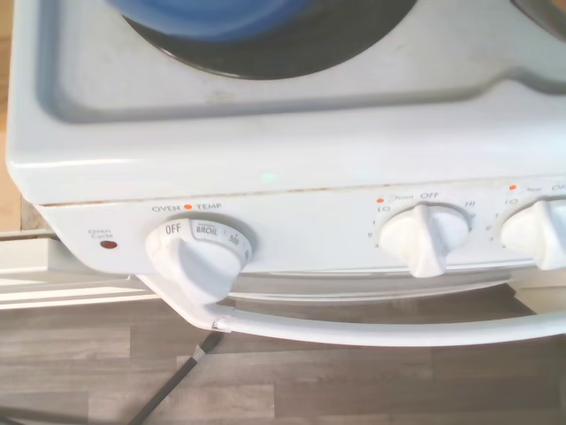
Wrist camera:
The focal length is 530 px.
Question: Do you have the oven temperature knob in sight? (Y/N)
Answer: Y

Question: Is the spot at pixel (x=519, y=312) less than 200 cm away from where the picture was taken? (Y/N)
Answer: Y

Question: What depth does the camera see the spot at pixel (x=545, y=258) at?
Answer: 29.9 cm

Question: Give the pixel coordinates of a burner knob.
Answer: (x=425, y=239)

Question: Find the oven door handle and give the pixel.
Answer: (x=354, y=328)

